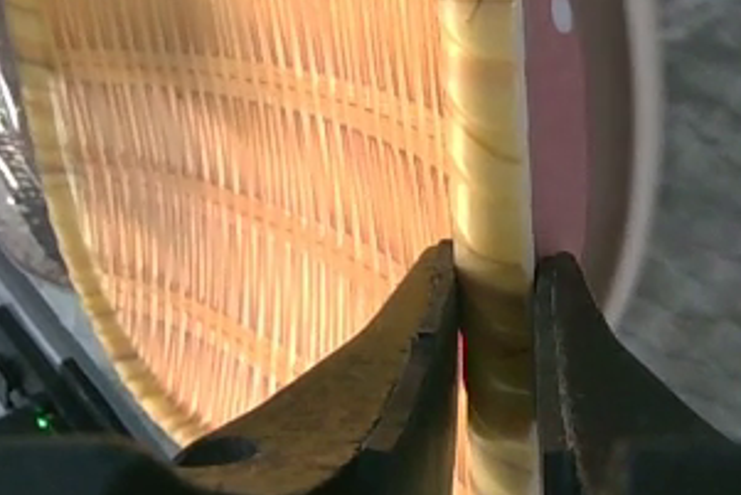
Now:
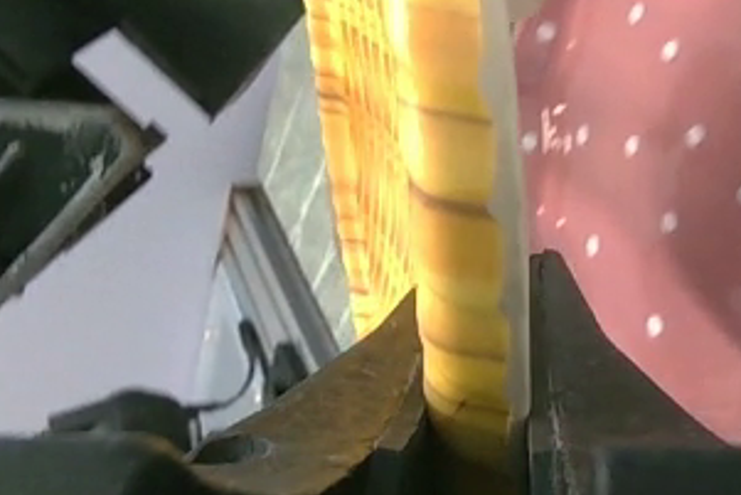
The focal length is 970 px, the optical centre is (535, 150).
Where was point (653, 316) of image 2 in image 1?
hidden
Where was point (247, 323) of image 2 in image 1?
out of view
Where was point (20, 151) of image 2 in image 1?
out of view
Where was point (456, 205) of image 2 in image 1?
moved
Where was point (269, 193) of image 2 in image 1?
out of view
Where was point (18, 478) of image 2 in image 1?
on the gripper
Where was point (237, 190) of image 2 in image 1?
out of view
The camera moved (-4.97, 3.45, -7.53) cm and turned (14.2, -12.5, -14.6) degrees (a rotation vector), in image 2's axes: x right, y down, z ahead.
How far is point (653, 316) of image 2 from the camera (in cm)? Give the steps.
In image 1: hidden, so can't triangulate
Estimated depth ≈ 31.1 cm
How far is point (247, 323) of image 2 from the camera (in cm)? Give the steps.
In image 1: out of view, so can't triangulate
Estimated depth ≈ 74.2 cm
